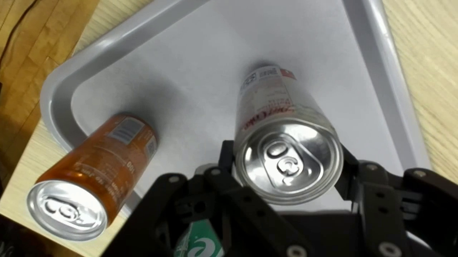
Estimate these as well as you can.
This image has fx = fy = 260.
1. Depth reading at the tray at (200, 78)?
235mm
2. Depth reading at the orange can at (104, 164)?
185mm
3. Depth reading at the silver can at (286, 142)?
135mm
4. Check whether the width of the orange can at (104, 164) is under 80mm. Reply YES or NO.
YES
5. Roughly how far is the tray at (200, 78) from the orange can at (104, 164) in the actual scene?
107mm
